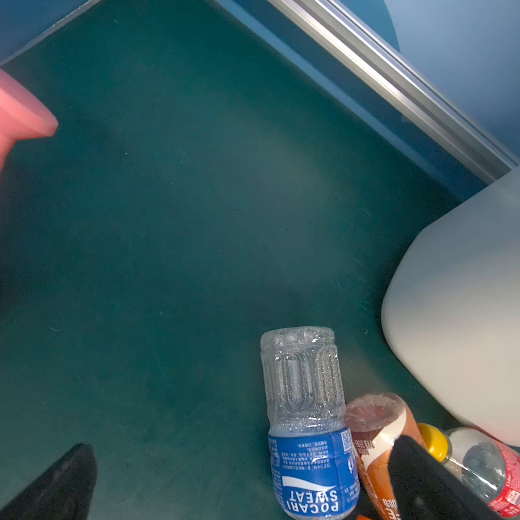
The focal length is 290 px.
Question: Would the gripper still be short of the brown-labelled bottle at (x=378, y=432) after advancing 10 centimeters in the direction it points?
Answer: No.

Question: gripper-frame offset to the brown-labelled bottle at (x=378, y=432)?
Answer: Right by 0.108 meters, down by 0.108 meters and forward by 0.087 meters.

